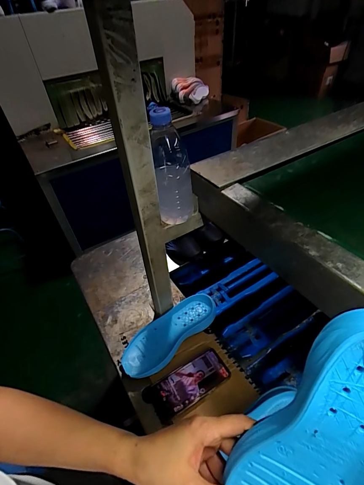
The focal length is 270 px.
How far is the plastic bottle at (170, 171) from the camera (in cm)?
46.0
